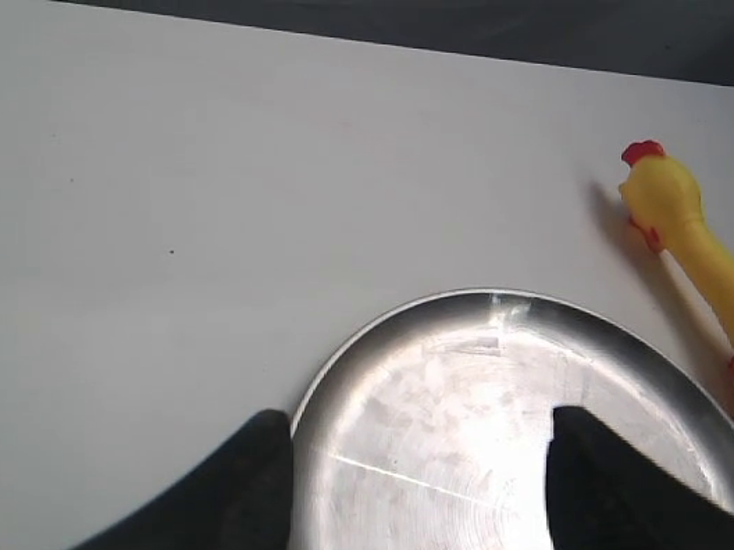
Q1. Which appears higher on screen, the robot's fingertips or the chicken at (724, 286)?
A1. the chicken at (724, 286)

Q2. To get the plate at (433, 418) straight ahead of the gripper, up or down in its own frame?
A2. down

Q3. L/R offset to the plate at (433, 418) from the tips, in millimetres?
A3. right 7

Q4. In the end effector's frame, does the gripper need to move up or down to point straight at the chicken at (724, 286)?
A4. down

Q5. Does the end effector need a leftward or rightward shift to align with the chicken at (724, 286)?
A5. right

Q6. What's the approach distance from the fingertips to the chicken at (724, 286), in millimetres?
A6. 282

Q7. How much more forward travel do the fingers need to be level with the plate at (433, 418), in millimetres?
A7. 208

